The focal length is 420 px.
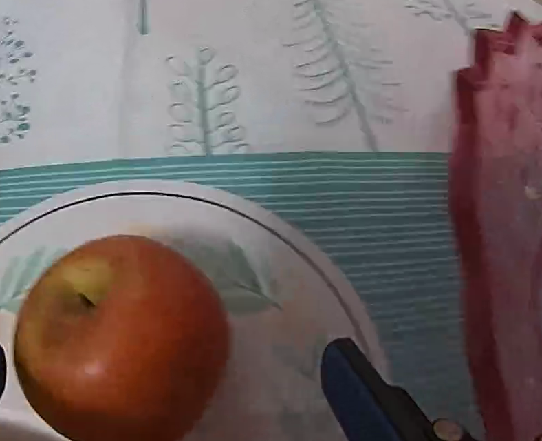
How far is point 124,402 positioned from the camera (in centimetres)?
9.7

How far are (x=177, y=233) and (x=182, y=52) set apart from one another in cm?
10.8

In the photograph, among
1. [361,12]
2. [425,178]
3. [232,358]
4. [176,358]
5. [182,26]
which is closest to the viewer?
[176,358]

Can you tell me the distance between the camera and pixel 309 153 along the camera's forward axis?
0.644 feet

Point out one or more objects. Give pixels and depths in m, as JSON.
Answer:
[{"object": "apple", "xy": [122, 341], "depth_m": 0.099}, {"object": "white plate", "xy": [327, 301], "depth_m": 0.167}]

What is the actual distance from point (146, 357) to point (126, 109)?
0.449 ft

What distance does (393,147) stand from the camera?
20.5cm

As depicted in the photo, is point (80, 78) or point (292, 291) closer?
point (292, 291)

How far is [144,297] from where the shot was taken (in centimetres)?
10.5

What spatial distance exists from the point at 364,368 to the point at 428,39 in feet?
0.752

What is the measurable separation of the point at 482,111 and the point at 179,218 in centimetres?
13.0

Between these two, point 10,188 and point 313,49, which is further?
point 313,49

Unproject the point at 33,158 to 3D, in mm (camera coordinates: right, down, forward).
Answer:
(-112, -31, 177)

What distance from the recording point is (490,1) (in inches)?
11.47

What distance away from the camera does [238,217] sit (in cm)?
17.7

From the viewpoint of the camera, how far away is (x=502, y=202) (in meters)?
0.164

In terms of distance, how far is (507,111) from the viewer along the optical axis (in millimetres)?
167

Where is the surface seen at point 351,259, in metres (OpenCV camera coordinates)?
(0.034, 0.016, 0.177)
